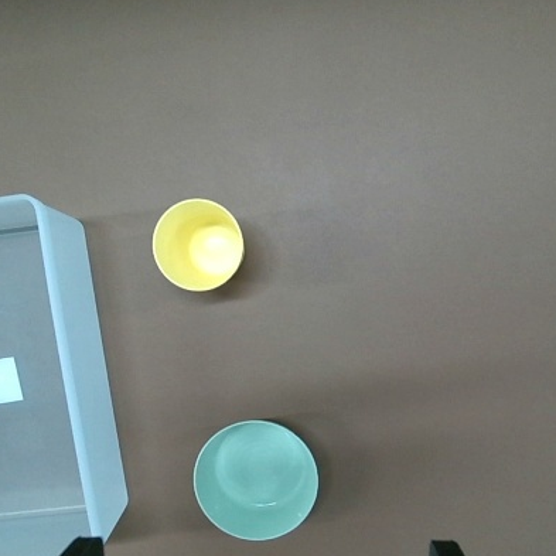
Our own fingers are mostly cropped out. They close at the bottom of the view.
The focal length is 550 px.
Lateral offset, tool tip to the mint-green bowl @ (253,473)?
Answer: 1.7 inches to the left.
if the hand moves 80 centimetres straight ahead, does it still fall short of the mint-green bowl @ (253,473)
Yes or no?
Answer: No.
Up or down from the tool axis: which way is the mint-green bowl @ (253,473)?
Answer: Down.
